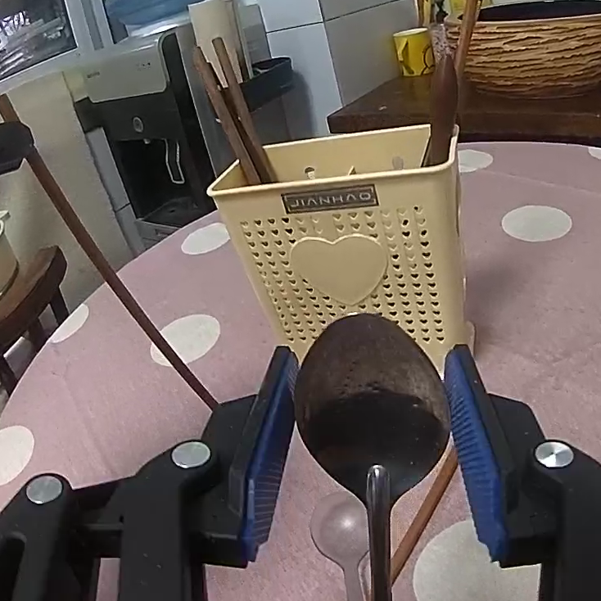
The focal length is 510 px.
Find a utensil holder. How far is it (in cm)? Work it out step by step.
Position in the image: (345, 243)
Edge pixels: (239, 258), (461, 246)
Size in the image = √((461 - 239)² + (258 - 246)²) = 222 px
True size ≈ 13.3 cm
Distance = focal length · true size / size in the image = 510 · 13.3 / 222 = 30.6 cm
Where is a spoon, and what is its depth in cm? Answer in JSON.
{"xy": [373, 407], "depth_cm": 10.8}
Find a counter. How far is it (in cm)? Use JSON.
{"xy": [578, 112], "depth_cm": 72.4}
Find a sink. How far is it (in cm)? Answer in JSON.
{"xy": [545, 38], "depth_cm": 72.1}
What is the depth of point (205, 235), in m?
0.600
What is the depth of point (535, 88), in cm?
78.8
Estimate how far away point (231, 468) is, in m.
0.079
